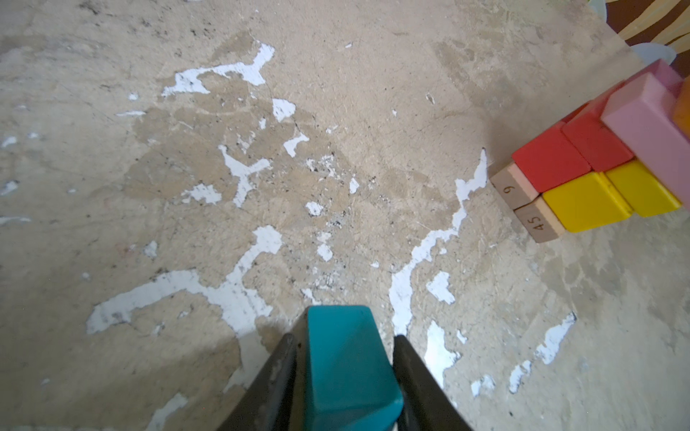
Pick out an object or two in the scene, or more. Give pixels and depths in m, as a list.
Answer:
- teal block (347,365): 0.083 m

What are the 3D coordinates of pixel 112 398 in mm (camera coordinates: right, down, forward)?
(-77, 57, 80)

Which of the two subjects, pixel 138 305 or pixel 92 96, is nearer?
pixel 138 305

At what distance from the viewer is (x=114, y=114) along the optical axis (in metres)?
0.112

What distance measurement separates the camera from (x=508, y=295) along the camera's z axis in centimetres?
13.9

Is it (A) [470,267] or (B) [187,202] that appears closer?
(B) [187,202]

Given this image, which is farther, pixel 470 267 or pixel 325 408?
pixel 470 267

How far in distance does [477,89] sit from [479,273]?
15.0 cm

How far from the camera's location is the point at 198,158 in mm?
115

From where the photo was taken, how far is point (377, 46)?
0.607 feet

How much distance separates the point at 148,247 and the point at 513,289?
0.612 ft

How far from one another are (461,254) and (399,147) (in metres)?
0.072

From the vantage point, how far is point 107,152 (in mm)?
105

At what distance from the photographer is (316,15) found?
0.178 metres

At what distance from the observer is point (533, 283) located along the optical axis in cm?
14.8

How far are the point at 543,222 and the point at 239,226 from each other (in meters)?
0.179

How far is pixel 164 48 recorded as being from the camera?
0.429 feet

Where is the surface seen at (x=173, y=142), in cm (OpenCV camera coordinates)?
(-8.1, -3.1, 11.5)
